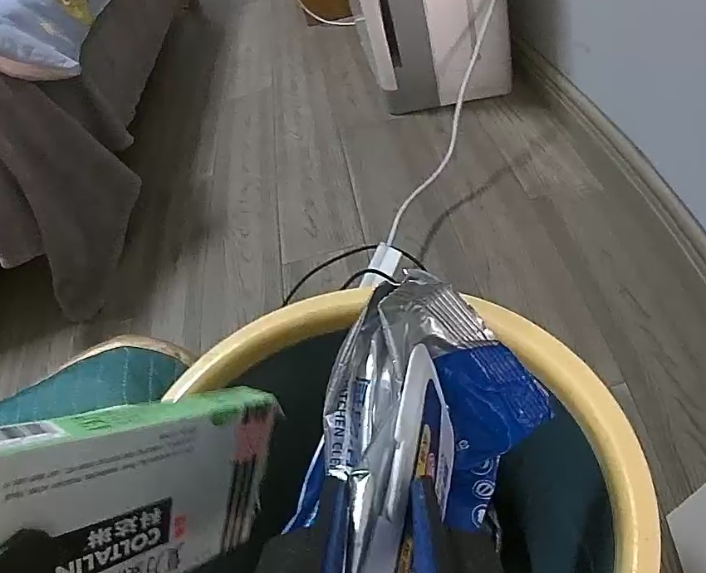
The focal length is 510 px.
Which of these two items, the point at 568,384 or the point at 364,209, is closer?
the point at 568,384

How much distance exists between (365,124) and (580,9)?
434 mm

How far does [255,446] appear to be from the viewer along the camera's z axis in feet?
0.63

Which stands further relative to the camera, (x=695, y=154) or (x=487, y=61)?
(x=487, y=61)

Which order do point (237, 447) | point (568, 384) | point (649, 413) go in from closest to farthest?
point (237, 447) → point (568, 384) → point (649, 413)

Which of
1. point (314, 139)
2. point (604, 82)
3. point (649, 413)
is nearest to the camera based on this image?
point (649, 413)

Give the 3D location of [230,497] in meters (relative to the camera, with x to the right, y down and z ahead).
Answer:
(-0.048, 0.080, 0.181)

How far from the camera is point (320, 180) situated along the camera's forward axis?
0.82 m

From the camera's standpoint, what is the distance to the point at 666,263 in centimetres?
56.5

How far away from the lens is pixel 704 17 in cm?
36.9

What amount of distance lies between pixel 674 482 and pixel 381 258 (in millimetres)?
389

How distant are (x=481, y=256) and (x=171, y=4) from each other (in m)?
1.50

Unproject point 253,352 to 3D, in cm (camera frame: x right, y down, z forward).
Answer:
(-5.5, 3.6, 27.7)

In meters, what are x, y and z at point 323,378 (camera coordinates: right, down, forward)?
(-0.018, 0.054, 0.298)

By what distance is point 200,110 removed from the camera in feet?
3.73

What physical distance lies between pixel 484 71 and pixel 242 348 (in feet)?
2.52

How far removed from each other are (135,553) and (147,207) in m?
0.87

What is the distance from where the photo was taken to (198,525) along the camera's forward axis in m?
0.17

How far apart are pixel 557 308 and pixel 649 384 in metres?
0.14

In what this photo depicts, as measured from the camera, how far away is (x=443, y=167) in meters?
0.77

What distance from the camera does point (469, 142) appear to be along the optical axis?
80.6 centimetres

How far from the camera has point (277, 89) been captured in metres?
1.10

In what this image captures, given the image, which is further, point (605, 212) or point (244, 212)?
point (244, 212)
